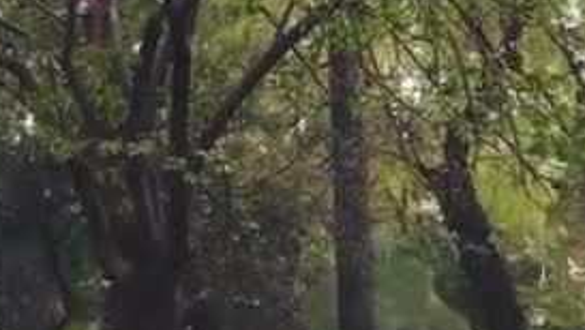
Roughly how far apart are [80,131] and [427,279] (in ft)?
57.8

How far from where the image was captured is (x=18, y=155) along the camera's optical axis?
1983 centimetres

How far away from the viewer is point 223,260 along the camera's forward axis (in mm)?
20533

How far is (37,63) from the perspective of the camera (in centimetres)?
1468

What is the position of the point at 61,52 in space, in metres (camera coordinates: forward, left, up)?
(13.85, 1.73, 0.84)

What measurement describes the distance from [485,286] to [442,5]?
858 cm

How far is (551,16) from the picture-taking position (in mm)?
11648

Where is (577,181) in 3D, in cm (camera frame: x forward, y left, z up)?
(1602, -247, -14)

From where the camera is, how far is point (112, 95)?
1356 cm

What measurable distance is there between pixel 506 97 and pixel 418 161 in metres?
4.44

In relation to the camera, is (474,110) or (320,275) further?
(320,275)

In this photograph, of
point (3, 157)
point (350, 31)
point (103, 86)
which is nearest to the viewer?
point (350, 31)

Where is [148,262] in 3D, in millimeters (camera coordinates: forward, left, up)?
(14929, 1157, -786)

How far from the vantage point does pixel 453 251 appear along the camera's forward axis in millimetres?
21913

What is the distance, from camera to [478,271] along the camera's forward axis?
20.1 metres

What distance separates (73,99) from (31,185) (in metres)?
6.77

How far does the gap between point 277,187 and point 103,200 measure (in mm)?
5592

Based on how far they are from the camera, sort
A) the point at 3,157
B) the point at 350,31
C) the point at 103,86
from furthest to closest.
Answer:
the point at 3,157
the point at 103,86
the point at 350,31

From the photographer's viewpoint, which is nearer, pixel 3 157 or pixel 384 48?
pixel 384 48

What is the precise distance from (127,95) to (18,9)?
77.4 inches

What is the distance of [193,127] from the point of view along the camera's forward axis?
1640 cm

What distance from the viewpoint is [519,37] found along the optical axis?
13.8m

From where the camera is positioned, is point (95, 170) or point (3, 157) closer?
point (95, 170)
